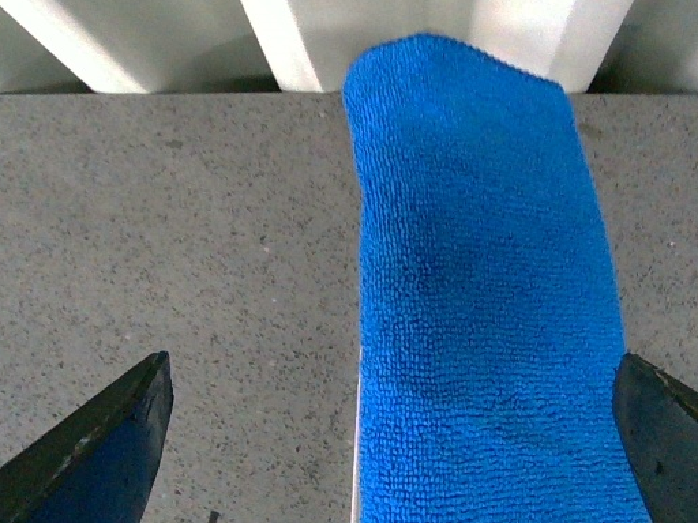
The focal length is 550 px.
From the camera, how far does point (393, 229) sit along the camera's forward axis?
0.617 ft

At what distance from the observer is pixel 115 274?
1.191 ft

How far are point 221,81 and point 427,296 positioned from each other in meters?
0.32

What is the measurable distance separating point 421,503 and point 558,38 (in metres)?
0.26

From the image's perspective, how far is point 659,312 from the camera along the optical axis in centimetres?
31.2

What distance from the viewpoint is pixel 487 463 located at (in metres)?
0.17

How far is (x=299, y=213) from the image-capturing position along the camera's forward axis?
0.36 meters

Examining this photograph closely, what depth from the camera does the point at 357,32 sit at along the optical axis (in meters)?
0.34

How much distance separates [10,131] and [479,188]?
38.2 centimetres

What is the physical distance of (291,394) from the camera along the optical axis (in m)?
0.32

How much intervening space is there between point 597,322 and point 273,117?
0.26 meters

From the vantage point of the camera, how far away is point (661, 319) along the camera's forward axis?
0.31 m

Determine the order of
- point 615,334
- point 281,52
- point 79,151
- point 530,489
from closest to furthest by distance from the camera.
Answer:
point 530,489 < point 615,334 < point 281,52 < point 79,151

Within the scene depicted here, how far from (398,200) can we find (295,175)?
0.611 feet

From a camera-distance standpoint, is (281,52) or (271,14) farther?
(281,52)

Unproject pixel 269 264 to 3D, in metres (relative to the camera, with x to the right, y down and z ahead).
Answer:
(-0.051, 0.002, 0.349)

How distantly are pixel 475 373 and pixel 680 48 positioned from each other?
29.9 centimetres

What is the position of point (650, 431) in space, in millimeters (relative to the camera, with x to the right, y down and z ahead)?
(50, 28, 91)

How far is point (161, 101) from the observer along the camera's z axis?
398 millimetres

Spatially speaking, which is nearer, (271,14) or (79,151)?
(271,14)

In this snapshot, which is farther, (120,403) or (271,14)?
(271,14)

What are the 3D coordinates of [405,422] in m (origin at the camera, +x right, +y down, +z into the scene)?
(0.017, 0.049, 0.167)

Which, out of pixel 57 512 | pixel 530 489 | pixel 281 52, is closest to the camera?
pixel 57 512
